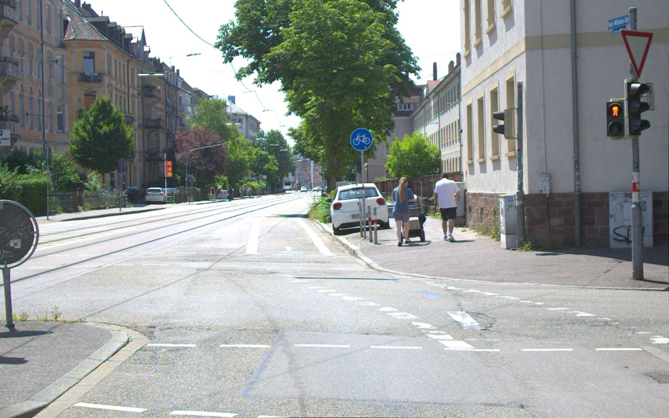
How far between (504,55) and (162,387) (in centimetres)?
2001

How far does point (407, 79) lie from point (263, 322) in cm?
4655

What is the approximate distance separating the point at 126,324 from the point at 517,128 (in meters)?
12.5

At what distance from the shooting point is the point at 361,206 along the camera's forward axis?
35521mm

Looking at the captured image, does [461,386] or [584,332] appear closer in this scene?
[461,386]

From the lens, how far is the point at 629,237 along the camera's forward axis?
22326 mm

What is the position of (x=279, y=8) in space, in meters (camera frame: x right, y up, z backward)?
(-2.66, 9.83, -60.04)

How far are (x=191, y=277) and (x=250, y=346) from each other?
8.23 m

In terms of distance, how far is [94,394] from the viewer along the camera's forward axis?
28.7ft

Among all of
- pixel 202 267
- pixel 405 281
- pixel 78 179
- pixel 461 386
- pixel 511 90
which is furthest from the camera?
pixel 78 179

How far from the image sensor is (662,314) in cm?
1364

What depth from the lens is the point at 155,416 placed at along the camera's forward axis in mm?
7986

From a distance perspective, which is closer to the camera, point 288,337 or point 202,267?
point 288,337

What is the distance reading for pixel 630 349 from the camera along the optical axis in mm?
11291

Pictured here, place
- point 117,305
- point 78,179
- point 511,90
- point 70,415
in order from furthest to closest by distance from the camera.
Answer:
1. point 78,179
2. point 511,90
3. point 117,305
4. point 70,415

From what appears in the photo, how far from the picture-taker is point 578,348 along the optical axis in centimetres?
1130

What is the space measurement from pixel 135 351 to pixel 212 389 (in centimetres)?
208

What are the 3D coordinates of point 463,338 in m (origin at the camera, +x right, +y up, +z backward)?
(1.34, -1.36, -12.25)

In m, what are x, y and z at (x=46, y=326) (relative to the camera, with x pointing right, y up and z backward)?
(-2.89, -1.23, -12.08)

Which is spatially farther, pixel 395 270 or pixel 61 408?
pixel 395 270

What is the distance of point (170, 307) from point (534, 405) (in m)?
6.85

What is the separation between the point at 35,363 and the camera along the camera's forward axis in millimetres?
9996

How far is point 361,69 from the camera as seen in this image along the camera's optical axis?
5104cm
